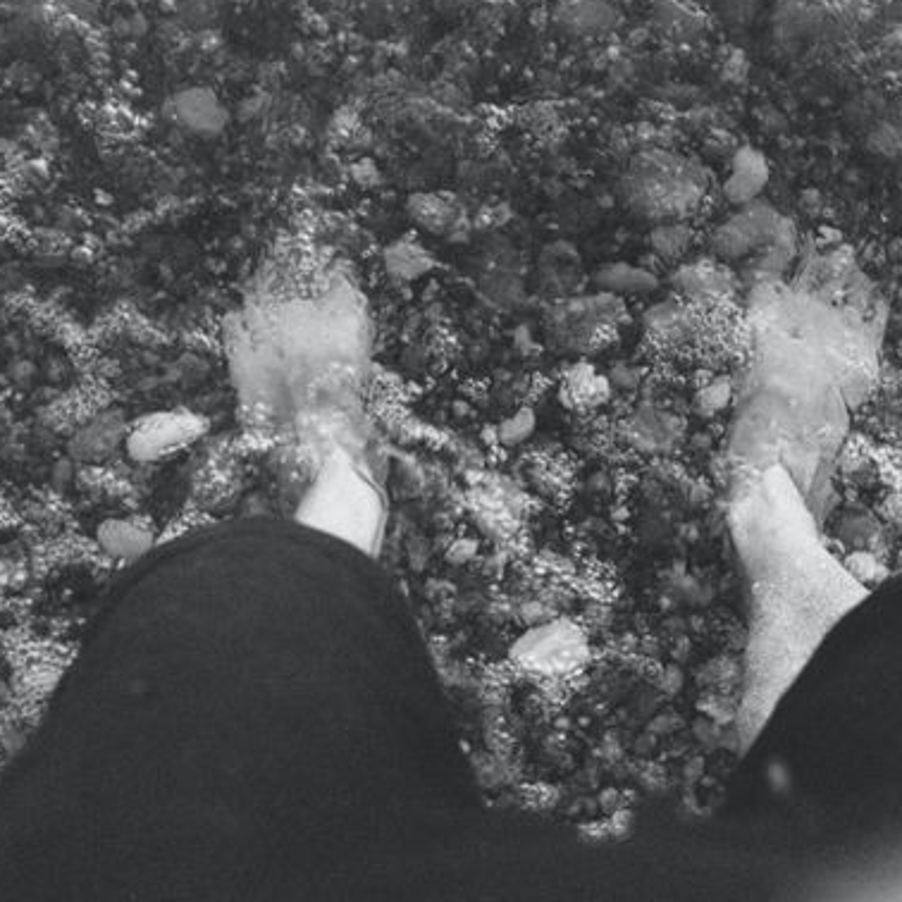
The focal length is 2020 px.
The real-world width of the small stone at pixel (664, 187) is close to 0.06 m.
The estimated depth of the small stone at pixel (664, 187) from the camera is 1.40 m.
